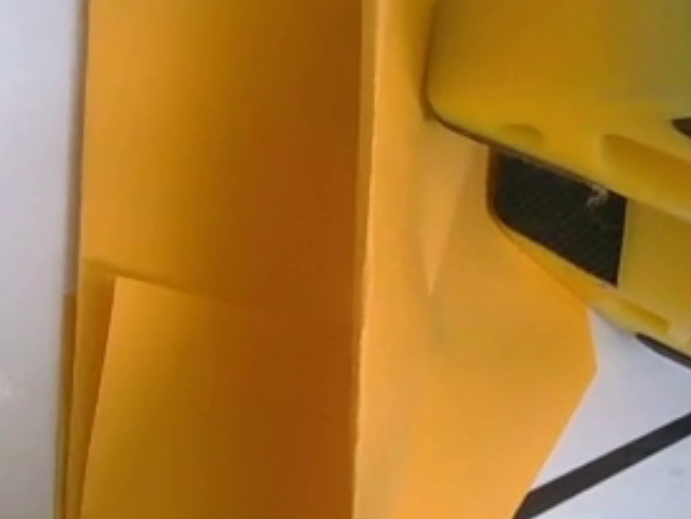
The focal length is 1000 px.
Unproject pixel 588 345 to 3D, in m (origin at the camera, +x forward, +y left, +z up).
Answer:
(0.163, -0.039, -0.014)

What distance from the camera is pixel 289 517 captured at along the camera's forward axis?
0.368 ft

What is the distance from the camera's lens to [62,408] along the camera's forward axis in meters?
0.096

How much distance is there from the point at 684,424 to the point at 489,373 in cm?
6.1

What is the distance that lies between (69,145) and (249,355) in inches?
1.18

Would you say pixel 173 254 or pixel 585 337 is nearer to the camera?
pixel 173 254

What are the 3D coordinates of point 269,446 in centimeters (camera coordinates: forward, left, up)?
(11.2, 0.9, -2.1)

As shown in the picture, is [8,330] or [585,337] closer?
[8,330]

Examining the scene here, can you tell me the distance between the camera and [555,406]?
153 millimetres

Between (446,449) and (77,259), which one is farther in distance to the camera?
(446,449)

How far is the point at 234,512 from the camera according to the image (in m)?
0.107

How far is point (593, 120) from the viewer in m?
0.091

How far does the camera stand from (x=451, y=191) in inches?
5.44

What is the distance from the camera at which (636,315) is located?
0.502ft

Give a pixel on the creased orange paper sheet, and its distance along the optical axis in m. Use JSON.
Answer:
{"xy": [218, 500], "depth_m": 0.106}

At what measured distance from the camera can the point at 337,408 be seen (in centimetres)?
12.0

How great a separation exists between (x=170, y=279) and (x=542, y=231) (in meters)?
0.064

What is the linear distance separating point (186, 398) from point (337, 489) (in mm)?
23
